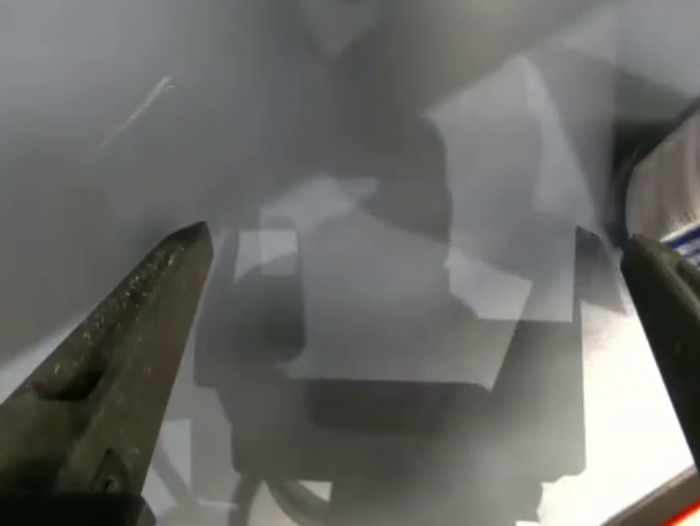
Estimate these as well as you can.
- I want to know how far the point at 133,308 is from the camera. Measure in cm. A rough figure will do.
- roughly 10 cm
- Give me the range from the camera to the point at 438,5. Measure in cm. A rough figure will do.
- roughly 17 cm
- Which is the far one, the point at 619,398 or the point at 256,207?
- the point at 256,207
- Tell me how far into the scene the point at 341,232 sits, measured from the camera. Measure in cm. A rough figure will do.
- roughly 16 cm
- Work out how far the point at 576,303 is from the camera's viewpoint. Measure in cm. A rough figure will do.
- roughly 14 cm
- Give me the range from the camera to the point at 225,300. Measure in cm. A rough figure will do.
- roughly 16 cm
